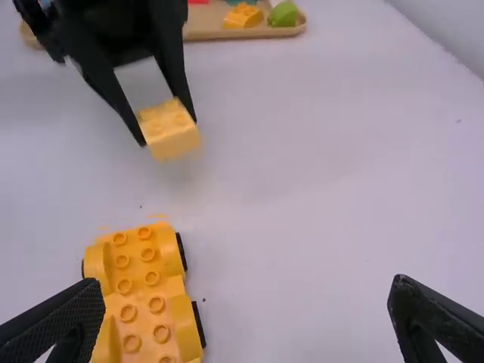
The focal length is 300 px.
> For my lab report, what is the width of the held block (centimeters)?
3 cm
> Could you estimate how far the held block is from the camera (centimeters)?
18 cm
